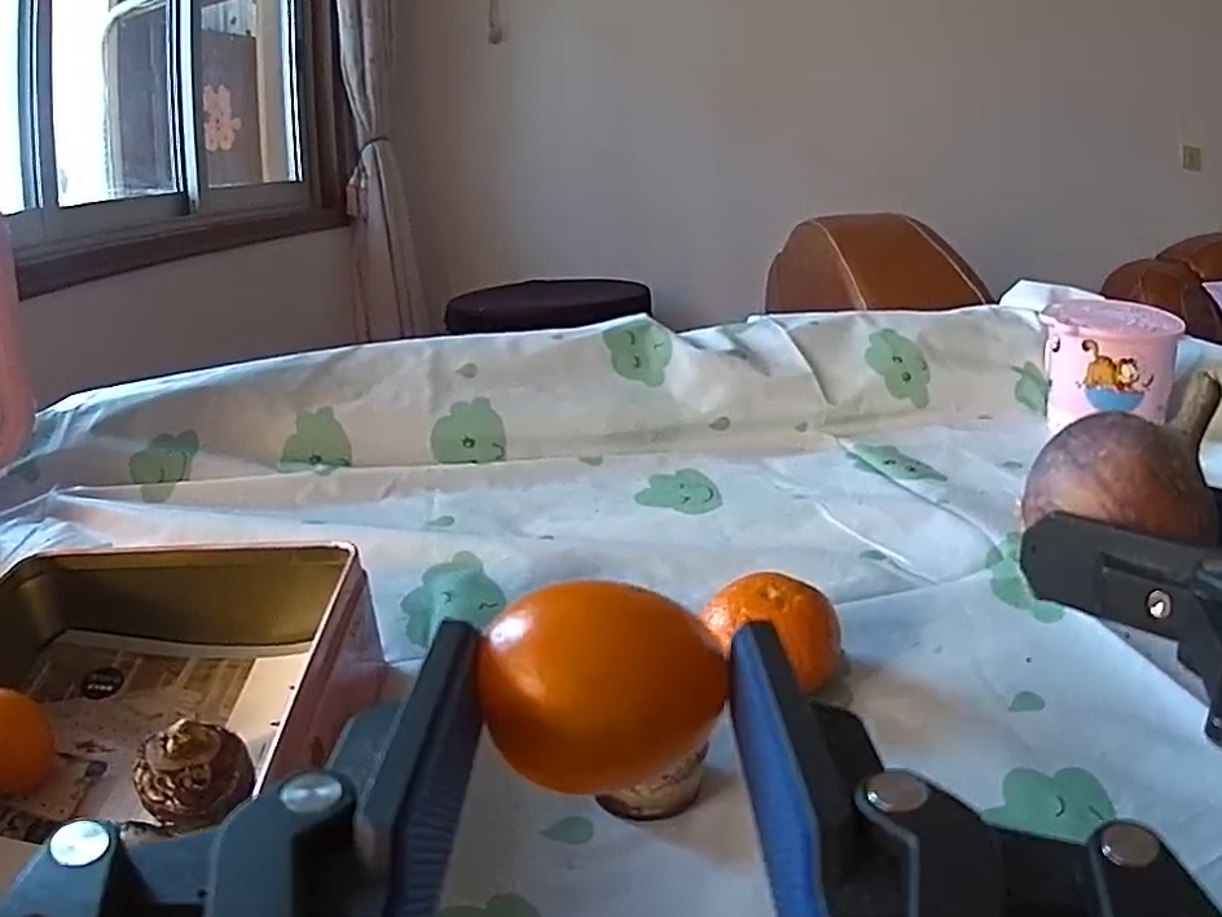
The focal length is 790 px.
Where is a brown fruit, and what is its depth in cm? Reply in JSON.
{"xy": [1120, 470], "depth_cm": 13.9}
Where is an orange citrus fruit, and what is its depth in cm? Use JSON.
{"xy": [602, 680], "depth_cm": 10.5}
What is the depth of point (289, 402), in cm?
45.5
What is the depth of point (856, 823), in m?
0.073
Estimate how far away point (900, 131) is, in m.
2.312
